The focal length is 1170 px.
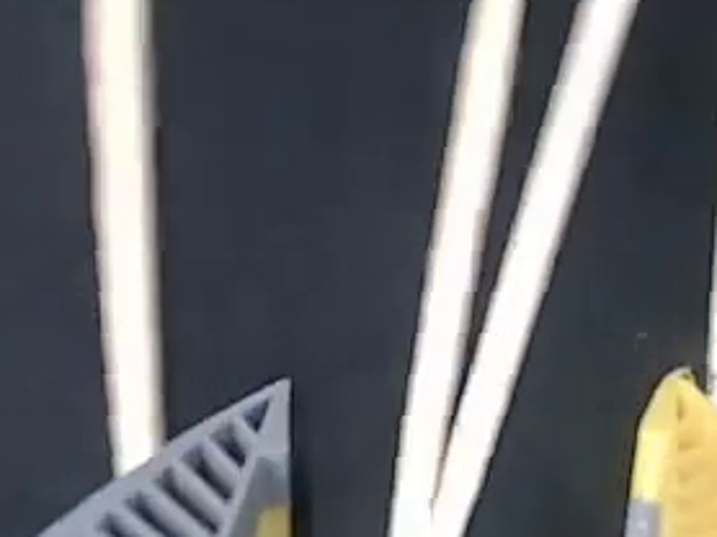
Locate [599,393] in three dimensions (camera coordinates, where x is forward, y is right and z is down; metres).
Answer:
(0.191, 0.039, 0.020)

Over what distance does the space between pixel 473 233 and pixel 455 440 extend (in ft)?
0.115

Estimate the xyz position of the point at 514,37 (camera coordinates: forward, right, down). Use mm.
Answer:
(182, 24, -36)

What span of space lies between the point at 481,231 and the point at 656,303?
1.19 inches

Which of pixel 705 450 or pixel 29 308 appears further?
pixel 29 308

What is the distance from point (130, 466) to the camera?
0.634 feet

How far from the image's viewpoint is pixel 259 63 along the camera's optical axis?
0.186 meters

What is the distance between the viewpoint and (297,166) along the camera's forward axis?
189mm

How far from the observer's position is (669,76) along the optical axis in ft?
0.595

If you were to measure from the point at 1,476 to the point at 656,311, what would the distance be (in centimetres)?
11.4

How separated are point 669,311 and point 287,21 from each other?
0.076 m

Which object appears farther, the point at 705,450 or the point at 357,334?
the point at 357,334

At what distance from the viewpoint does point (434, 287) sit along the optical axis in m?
0.191

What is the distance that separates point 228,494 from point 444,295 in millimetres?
80

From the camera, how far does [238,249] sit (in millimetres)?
192

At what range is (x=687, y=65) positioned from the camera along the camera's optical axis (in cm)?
18.1

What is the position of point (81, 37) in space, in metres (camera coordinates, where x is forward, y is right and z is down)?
(0.188, -0.045, -0.037)

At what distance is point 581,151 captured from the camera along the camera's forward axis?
0.605ft

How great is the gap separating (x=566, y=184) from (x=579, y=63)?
1.9cm

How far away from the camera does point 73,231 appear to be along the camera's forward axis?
194 mm

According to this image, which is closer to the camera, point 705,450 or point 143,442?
point 705,450
